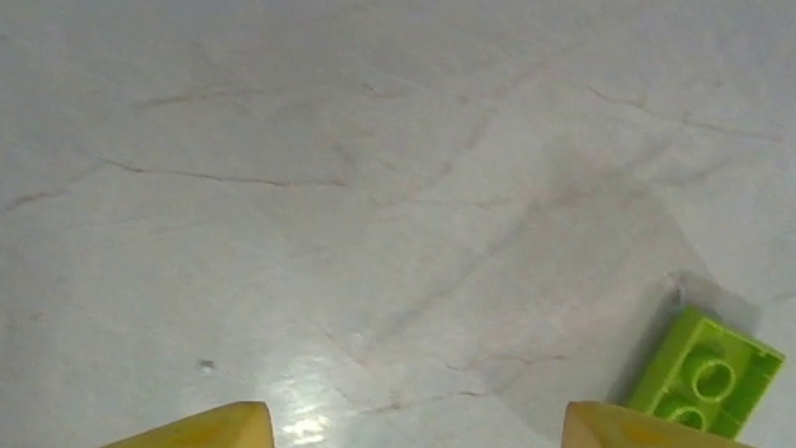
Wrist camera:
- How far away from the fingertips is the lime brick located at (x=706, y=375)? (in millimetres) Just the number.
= 134
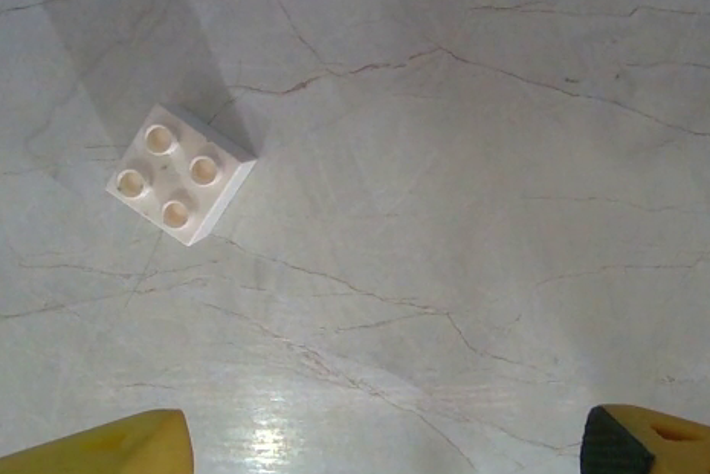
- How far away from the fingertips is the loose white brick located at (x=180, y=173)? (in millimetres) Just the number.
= 116
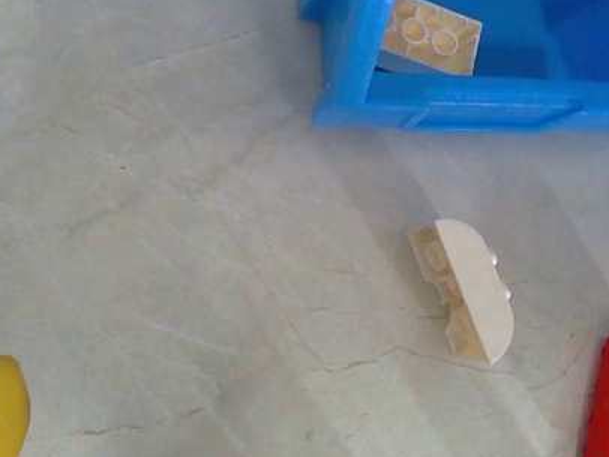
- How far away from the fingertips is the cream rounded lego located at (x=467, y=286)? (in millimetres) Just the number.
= 168
